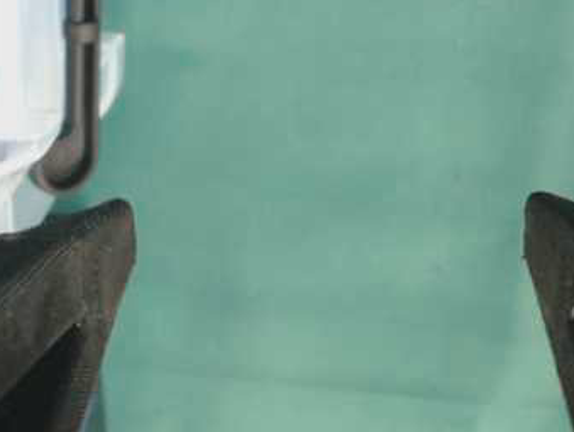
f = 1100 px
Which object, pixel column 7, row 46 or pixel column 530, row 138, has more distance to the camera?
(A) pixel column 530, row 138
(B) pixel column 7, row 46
A
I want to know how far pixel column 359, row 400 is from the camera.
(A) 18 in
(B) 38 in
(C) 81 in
A
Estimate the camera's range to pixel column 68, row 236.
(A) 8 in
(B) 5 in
B
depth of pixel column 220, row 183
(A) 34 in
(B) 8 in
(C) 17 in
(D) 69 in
C
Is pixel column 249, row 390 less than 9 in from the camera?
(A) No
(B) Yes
A
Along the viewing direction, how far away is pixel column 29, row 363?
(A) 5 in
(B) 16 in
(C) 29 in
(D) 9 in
A
